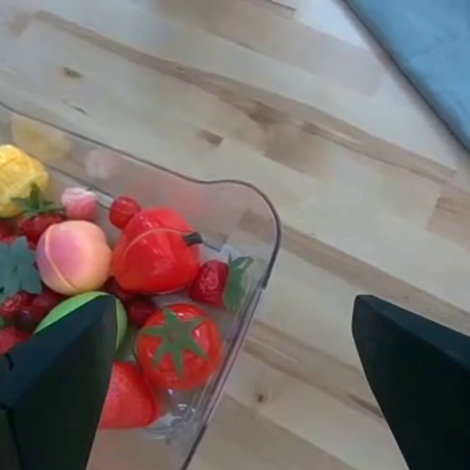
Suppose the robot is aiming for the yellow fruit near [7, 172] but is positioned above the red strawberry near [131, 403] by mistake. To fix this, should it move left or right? Left.
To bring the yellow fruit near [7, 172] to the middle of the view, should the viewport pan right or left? Left.
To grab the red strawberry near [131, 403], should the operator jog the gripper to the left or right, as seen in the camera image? Left.
